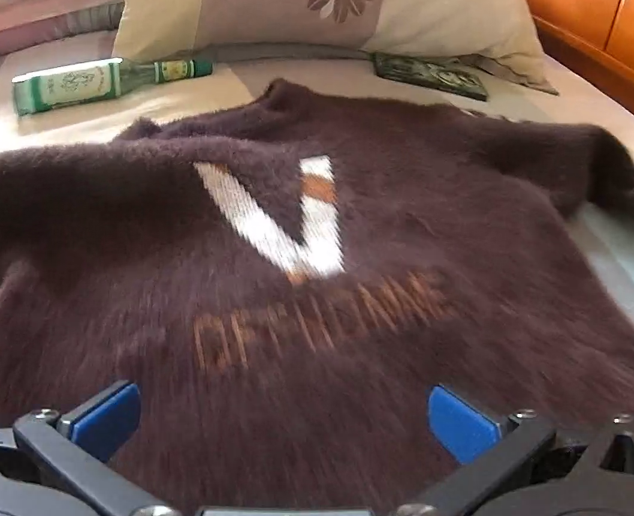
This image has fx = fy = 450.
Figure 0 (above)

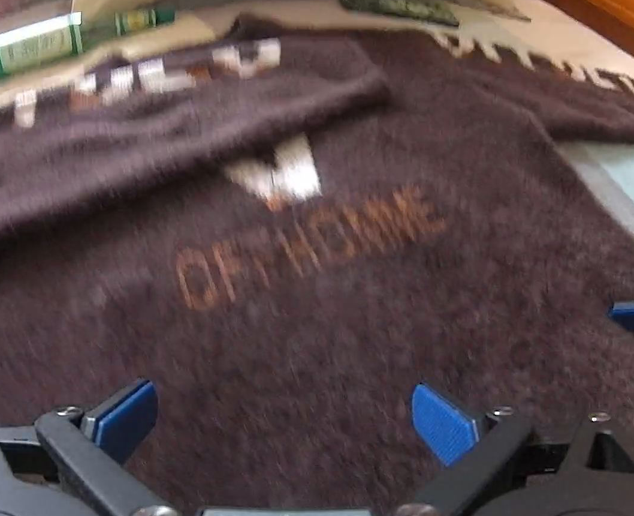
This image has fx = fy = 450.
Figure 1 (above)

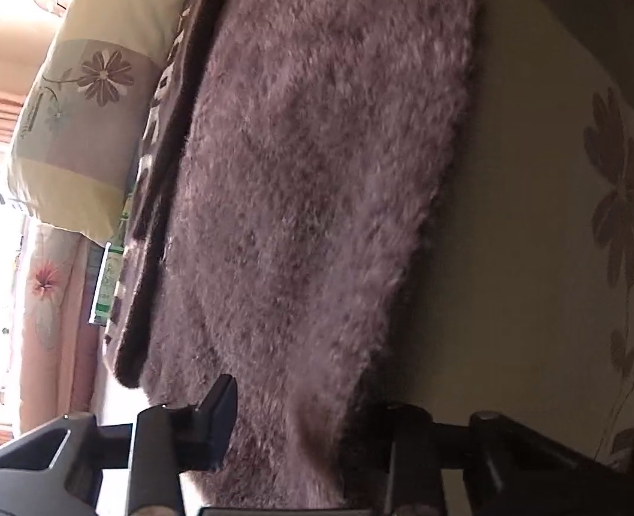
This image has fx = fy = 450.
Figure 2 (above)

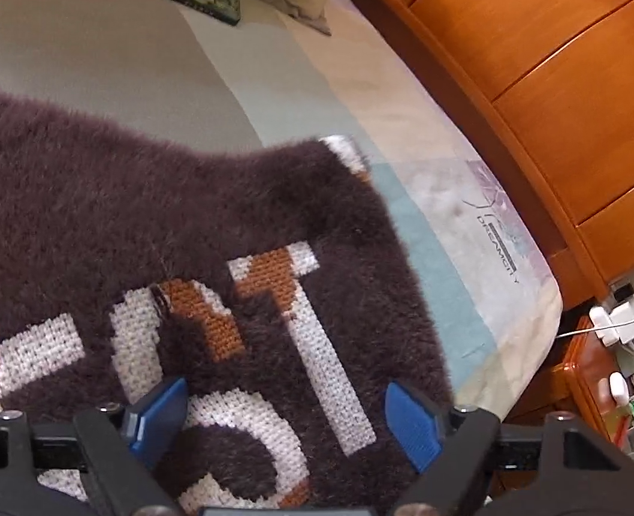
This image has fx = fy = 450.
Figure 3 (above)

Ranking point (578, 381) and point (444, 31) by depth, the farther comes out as point (444, 31).
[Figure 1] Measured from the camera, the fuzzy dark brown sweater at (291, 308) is 20.2 cm away.
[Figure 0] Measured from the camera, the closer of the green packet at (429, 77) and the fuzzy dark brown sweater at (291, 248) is the fuzzy dark brown sweater.
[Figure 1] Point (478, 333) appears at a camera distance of 20.1 cm.
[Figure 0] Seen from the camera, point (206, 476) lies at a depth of 17.2 cm.
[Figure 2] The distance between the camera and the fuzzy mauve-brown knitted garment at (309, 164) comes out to 17.7 cm.
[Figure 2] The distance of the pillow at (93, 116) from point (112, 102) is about 3.9 cm.
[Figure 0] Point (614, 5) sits 63.1 cm from the camera.
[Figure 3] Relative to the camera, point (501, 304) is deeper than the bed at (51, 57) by 21.6 cm.
